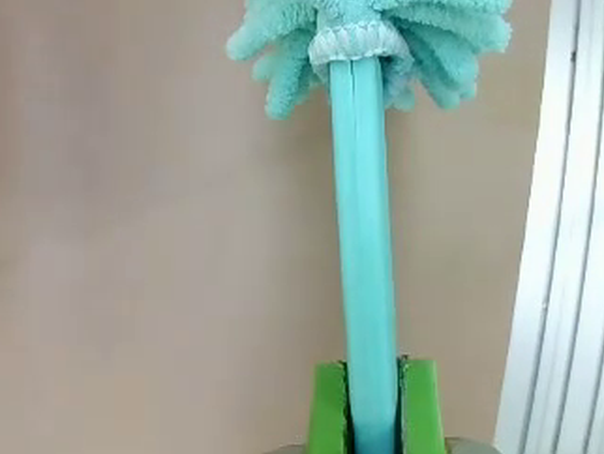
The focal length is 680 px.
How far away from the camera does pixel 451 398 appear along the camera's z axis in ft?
1.31

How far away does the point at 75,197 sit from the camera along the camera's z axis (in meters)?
0.40

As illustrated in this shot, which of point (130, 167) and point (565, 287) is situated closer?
point (130, 167)

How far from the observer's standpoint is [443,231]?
0.40 m

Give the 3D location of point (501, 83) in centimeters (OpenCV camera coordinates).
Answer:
(12.3, -8.8, 40.2)

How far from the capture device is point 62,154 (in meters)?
0.40

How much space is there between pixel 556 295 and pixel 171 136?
0.35 metres

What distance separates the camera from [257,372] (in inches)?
15.61

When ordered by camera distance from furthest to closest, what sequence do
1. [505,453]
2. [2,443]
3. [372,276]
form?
[505,453] > [2,443] > [372,276]

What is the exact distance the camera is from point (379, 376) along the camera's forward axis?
4.98 inches

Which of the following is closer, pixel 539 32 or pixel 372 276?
pixel 372 276

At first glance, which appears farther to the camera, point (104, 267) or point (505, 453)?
point (505, 453)

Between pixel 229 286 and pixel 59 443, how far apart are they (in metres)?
0.15

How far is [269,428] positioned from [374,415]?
0.933 ft

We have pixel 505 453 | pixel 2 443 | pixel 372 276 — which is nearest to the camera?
pixel 372 276

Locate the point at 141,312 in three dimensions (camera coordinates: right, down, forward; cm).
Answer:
(-9.5, 5.1, 39.5)

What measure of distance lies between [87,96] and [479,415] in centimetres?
30.9

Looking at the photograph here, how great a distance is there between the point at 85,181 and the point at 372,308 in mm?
309

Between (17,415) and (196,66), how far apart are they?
0.24m

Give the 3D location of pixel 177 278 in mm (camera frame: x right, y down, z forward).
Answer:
(-73, 30, 396)

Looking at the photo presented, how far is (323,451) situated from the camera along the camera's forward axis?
119mm

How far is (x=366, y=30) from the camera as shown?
0.377ft

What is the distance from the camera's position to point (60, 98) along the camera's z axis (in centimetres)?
39.6
